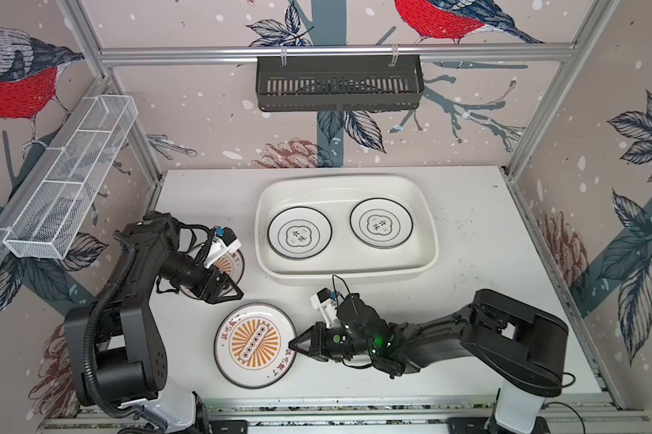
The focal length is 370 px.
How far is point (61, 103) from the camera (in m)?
0.84
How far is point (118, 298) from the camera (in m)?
0.48
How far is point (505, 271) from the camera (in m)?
1.00
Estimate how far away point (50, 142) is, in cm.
79.6
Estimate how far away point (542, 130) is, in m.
1.12
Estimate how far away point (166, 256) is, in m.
0.64
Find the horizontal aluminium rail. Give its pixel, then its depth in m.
(34, 50), 0.770 m
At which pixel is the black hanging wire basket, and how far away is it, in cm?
(312, 83), 108.1 cm
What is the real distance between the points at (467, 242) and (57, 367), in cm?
106.0
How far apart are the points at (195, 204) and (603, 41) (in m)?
1.16
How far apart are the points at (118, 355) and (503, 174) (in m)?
1.21
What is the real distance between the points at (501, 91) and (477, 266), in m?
0.50
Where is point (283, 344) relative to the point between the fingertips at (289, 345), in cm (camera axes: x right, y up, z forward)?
-1.4, 0.1, 0.6
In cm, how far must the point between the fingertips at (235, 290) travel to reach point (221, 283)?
9.1
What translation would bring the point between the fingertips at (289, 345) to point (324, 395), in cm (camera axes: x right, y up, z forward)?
7.5, -10.4, -0.8
